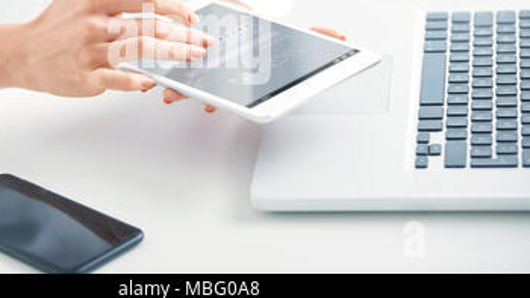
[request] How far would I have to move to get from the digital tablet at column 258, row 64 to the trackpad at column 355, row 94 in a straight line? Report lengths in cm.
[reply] 8.5
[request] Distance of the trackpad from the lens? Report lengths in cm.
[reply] 102.4
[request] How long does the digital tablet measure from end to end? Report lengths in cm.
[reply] 18.5
